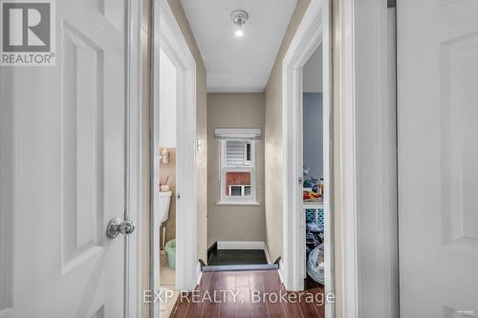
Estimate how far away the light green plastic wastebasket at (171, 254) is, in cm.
254.5
